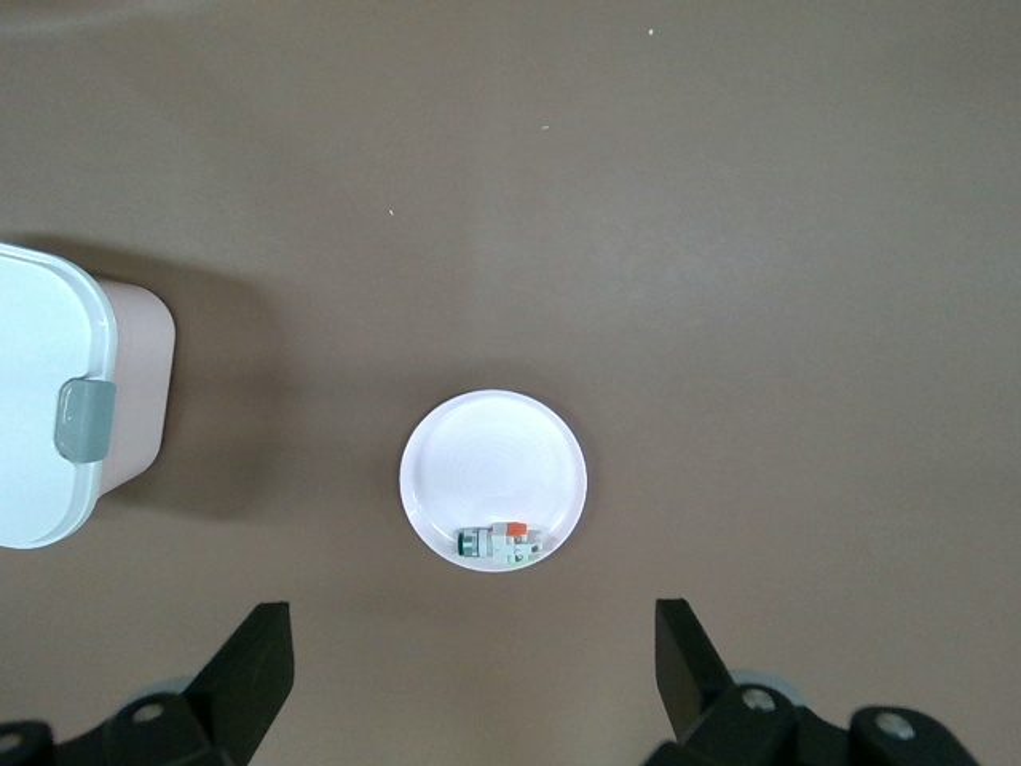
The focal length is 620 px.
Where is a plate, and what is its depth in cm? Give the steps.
Pixel: (490, 458)
Opposite edges: (399, 480), (586, 480)
Size in pixels = 586 - 399 = 187 px
Physical size ≈ 18.4 cm
Depth = focal length * physical size / size in pixels = 620 * 18.4 / 187 = 61.0 cm
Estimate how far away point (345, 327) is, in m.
0.613
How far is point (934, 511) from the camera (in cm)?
61.2
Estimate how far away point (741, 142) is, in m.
0.578
